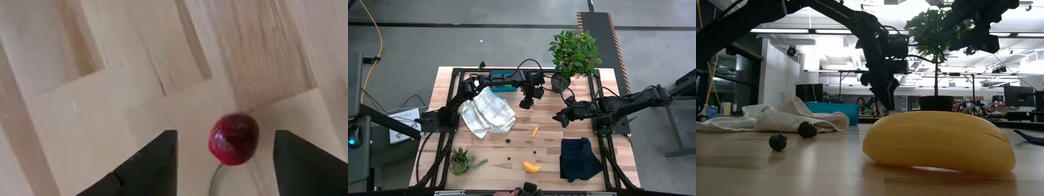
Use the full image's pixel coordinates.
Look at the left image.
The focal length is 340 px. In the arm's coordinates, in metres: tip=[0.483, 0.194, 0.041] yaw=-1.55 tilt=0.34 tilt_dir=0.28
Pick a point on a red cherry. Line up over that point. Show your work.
Red cherry: pixel (232, 137)
Going straight down, the gripper lands at: (232, 134)
Gap right in the image ≈ 0.000 m
Gap up in the image ≈ -0.002 m
Image right, in the arm's axes = (cos(yaw), sin(yaw)) = (cos(-1.55), sin(-1.55)) = (0.021, -1.000)
Image up, in the arm's axes = (-sin(yaw), cos(yaw)) = (1.000, 0.021)
Move = gap right × image right + gap up × image up = 0.000 × (0.021, -1.000) + (-0.002) × (1.000, 0.021) = (-0.002, 0.000) m
Goal = tip + move = (0.483, 0.194) + (-0.002, 0.000) = (0.481, 0.194) m
Length of the move = √((-0.002)² + 0.000²) = 0.002 m
Lined up to begin with (within 0.02 m)? 0.002 < 0.02, so yes
